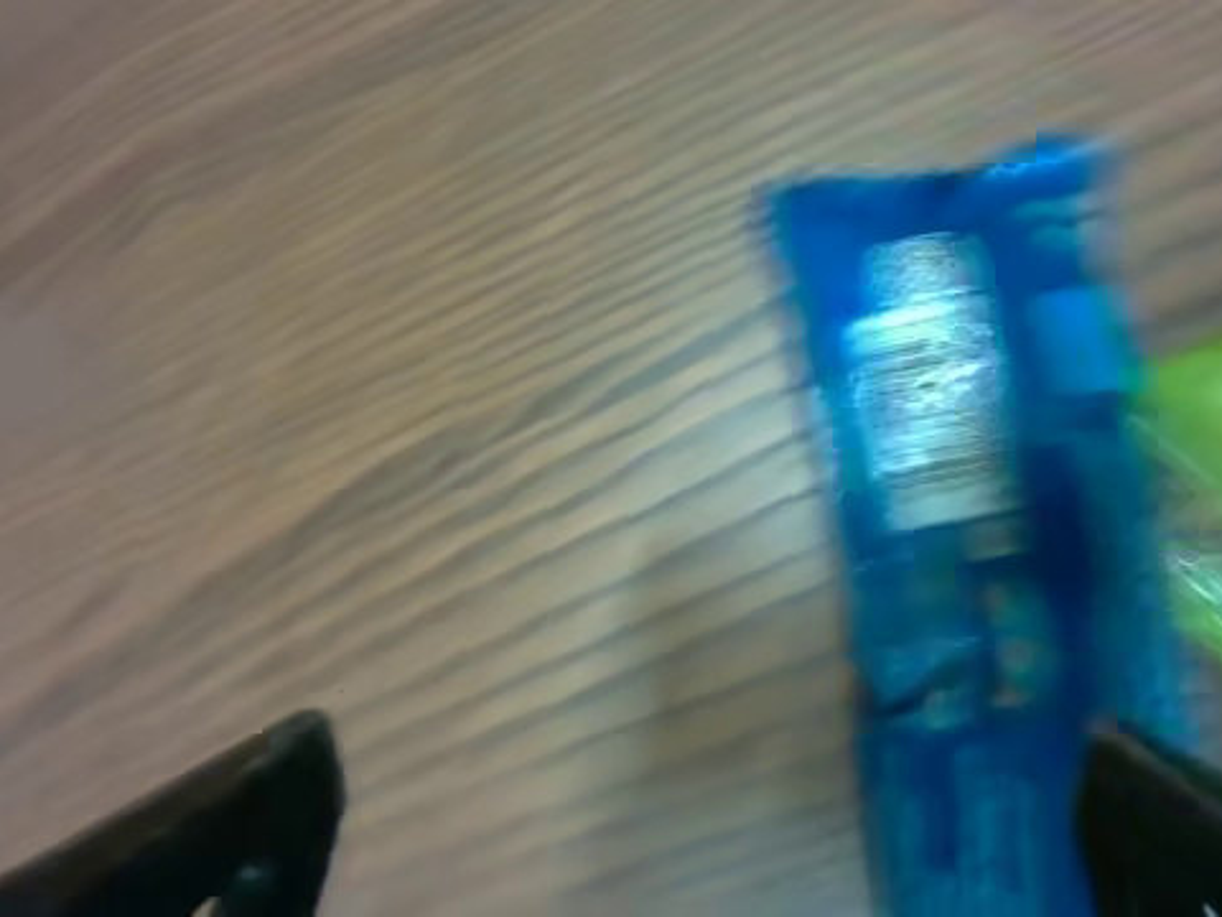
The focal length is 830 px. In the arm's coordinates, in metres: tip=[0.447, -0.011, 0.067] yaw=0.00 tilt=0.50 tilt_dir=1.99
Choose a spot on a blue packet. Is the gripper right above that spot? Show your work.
Blue packet: at (973, 365)
Spot straight below the gripper: (782, 639)
Gap right in the picture: about 0.034 m
Gap up in the picture: about 0.050 m
Picture right, in the arm's axes = (cos(yaw), sin(yaw)) = (cos(0.00), sin(0.00)) = (1.000, 0.000)
Picture up, in the arm's axes = (-sin(yaw), cos(yaw)) = (0.000, 1.000)
Move = gap right * picture right + gap up * picture up = 0.034 * (1.000, 0.000) + 0.050 * (0.000, 1.000) = (0.034, 0.050) m
Goal = tip + move = (0.447, -0.011) + (0.034, 0.050) = (0.481, 0.039) m
Distance to move = sqrt(0.034^2 + 0.050^2) = 0.060 m
Lined up (within 0.02 m)? 0.060 >= 0.02, so no
